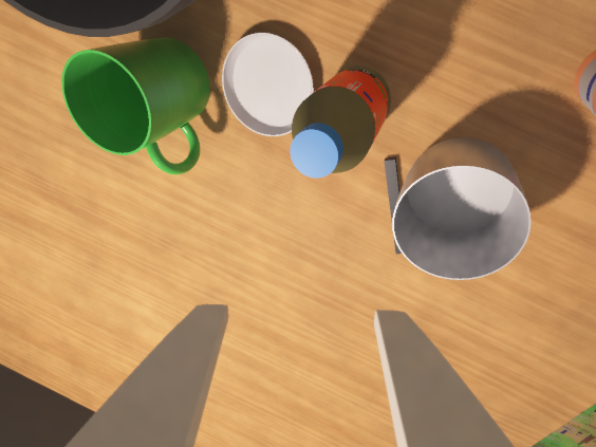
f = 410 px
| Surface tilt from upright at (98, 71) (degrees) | 1 degree |
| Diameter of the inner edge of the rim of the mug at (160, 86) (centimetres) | 7.4 centimetres |
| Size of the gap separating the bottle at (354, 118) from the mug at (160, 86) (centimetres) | 10.9 centimetres |
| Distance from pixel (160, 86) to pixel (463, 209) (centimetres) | 27.4 centimetres |
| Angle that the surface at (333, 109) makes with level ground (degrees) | 60 degrees |
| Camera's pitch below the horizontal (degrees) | 55 degrees |
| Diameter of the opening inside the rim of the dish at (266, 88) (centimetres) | 8.1 centimetres |
